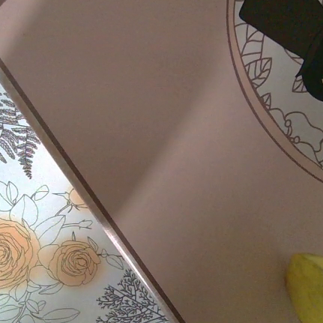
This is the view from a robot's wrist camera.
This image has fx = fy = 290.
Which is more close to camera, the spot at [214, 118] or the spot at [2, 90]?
the spot at [214, 118]
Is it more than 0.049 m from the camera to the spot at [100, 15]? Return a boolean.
true
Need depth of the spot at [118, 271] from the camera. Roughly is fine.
0.17 m
